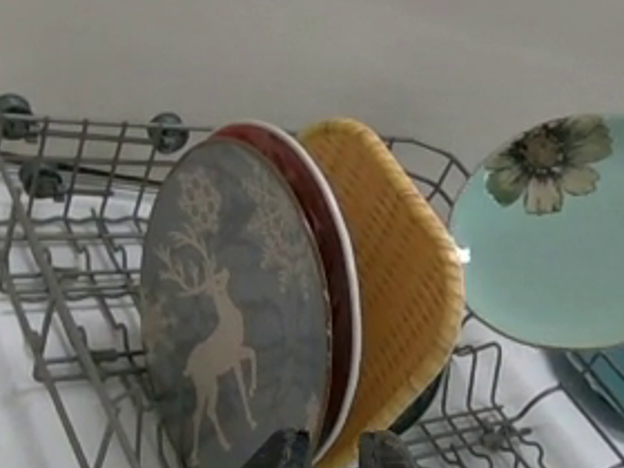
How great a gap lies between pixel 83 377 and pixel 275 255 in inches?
7.67

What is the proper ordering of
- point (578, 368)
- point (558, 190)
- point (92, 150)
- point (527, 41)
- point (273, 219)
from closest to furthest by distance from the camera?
point (273, 219) → point (558, 190) → point (92, 150) → point (578, 368) → point (527, 41)

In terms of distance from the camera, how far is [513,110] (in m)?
0.883

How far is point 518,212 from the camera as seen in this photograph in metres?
0.646

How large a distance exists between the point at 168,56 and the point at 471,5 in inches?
10.70

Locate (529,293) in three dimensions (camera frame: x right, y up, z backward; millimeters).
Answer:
(153, -42, -606)

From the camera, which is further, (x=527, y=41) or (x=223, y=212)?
(x=527, y=41)

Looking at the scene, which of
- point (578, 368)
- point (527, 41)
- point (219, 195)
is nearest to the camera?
point (219, 195)

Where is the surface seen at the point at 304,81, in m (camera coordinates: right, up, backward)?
(-0.006, 0.132, -0.790)

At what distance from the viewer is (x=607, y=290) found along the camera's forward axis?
593 mm

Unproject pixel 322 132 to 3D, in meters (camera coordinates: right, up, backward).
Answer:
(0.007, 0.063, -0.567)

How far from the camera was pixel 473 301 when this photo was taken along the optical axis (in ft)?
1.986

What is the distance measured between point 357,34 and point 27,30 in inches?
10.58

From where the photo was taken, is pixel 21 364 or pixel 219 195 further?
pixel 21 364

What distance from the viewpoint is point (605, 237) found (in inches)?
24.36

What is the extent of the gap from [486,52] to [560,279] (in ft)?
0.988

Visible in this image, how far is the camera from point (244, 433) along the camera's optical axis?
0.479 meters

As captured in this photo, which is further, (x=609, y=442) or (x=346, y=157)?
(x=609, y=442)

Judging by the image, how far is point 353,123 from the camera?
1.811ft

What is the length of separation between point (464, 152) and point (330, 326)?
0.503 m

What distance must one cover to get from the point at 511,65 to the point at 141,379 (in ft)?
1.570

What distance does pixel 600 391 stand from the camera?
0.753 meters

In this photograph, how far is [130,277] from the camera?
66.8 centimetres
